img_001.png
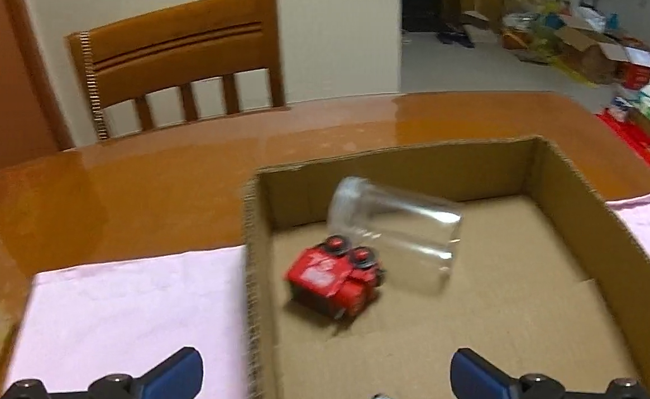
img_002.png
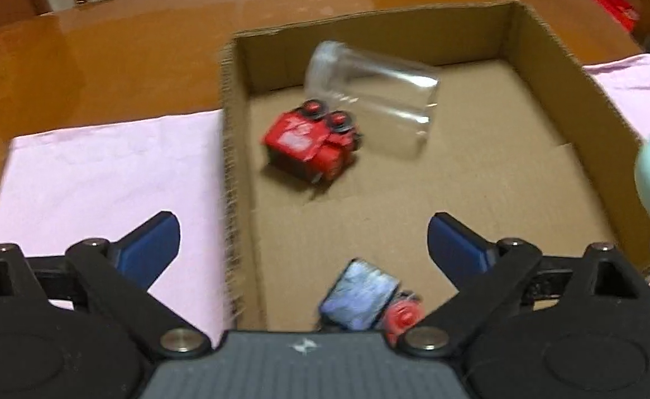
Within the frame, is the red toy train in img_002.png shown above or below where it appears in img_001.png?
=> Above.
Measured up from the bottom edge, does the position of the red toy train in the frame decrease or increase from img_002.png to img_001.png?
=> Decrease.
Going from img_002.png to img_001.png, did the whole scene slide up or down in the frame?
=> Down.
